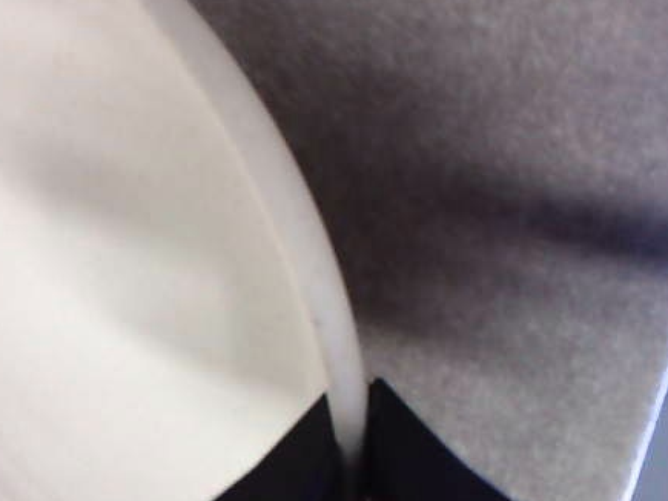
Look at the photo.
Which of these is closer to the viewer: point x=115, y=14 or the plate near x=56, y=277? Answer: Point x=115, y=14 is nearer the lens.
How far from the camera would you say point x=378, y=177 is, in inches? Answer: About 6.0 in.
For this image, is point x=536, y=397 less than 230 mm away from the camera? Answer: Yes
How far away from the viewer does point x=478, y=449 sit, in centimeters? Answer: Estimated at 16.7 cm.
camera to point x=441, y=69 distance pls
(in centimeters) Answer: It's roughly 14.1 cm from the lens.
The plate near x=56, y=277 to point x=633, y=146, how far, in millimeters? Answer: Estimated: 138 mm.
